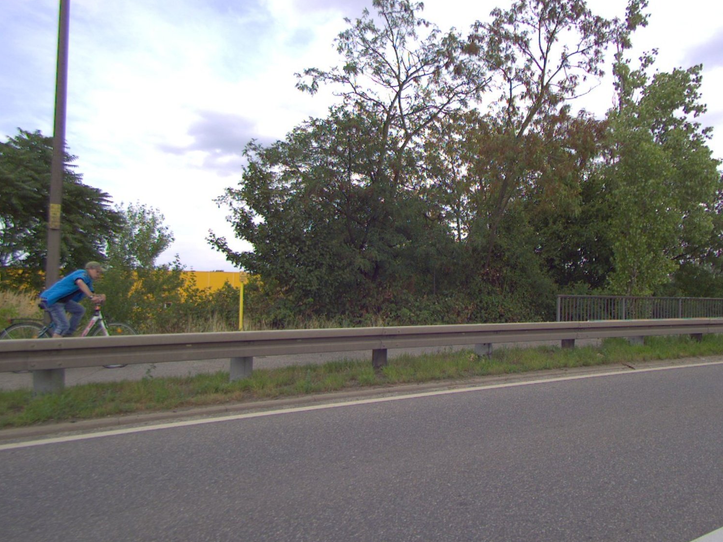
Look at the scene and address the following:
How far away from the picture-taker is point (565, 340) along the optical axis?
8.70 metres

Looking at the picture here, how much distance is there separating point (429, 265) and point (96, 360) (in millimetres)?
9631

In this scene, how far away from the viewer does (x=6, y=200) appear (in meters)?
12.7

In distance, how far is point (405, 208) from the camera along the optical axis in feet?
36.9

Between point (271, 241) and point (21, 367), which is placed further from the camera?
point (271, 241)

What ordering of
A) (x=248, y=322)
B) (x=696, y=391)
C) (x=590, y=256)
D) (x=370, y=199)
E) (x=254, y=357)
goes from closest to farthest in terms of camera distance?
(x=254, y=357) < (x=696, y=391) < (x=248, y=322) < (x=370, y=199) < (x=590, y=256)

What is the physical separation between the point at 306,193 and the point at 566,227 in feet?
40.5

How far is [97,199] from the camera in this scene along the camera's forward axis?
14351 mm

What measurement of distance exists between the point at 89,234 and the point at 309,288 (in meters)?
6.77

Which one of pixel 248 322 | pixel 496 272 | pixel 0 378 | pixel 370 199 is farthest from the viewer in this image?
pixel 496 272

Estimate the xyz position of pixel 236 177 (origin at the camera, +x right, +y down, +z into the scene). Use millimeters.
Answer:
(-2702, -1942, 10581)

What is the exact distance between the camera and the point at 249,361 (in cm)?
587

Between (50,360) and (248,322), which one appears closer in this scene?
(50,360)

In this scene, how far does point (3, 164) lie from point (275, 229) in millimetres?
8158

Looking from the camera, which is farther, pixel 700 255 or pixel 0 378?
pixel 700 255

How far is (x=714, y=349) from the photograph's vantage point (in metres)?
9.60

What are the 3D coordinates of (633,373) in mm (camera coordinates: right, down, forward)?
(4467, 1610, 7641)

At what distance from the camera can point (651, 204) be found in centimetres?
1406

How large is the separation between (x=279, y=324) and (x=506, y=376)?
5352 millimetres

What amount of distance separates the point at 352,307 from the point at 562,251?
38.8 feet

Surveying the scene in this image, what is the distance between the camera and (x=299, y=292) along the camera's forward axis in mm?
10574

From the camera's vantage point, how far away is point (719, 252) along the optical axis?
67.3 ft

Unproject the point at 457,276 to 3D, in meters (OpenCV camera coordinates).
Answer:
(2.68, 0.14, 13.22)
